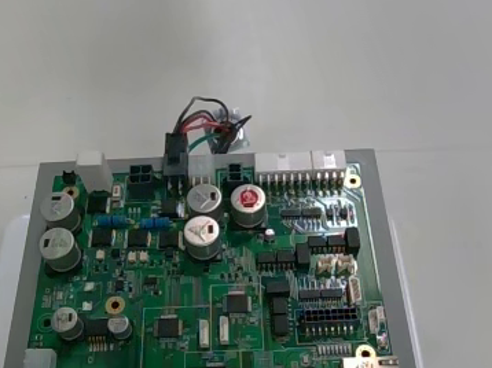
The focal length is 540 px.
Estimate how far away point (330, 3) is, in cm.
60.5
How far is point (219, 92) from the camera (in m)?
0.539
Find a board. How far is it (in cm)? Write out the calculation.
Location: (287, 328)
Opposite edges: (36, 299), (380, 289)
Apparent span = √((380 − 36)² + (299 − 289)²) = 344 px
Actual span ≈ 16.9 cm
Distance from the camera = focal length × actual span / apparent span = 540 × 16.9 / 344 = 26.5 cm
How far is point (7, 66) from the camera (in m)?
0.565
